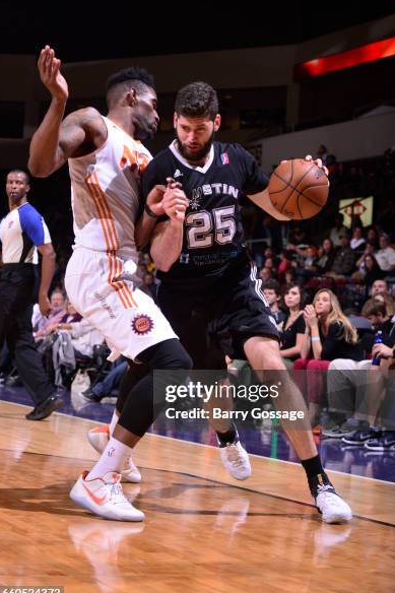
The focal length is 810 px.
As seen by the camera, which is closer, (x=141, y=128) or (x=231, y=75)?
(x=141, y=128)

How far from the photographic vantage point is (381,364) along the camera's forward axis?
6.19 meters

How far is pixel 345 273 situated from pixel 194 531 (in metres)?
9.53

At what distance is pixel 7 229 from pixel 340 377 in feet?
10.1

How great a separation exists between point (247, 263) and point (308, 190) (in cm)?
45

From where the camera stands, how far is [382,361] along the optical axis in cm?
617

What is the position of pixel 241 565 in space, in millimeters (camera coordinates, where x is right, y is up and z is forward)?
(143, -878, 2632)

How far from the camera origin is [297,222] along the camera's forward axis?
16.8m

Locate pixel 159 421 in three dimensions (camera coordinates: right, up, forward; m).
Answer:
(-0.33, -1.10, 7.09)

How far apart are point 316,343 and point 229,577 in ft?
15.8

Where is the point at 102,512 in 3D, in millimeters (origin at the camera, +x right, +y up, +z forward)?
(-387, -874, 3265)

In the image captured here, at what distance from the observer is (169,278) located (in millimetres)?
3893

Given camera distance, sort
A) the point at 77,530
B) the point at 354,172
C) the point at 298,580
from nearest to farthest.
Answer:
the point at 298,580 → the point at 77,530 → the point at 354,172

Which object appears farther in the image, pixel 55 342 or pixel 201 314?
pixel 55 342

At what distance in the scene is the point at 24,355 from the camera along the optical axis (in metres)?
6.99

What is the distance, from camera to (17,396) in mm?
9377

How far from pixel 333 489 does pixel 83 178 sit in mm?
1762

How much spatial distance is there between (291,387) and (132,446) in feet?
2.50

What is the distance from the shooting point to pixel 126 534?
9.86ft

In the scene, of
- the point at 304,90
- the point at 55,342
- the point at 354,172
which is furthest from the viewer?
the point at 304,90

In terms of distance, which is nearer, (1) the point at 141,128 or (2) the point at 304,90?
(1) the point at 141,128

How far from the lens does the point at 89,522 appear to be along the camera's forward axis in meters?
3.21

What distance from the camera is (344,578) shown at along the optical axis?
2.51 metres
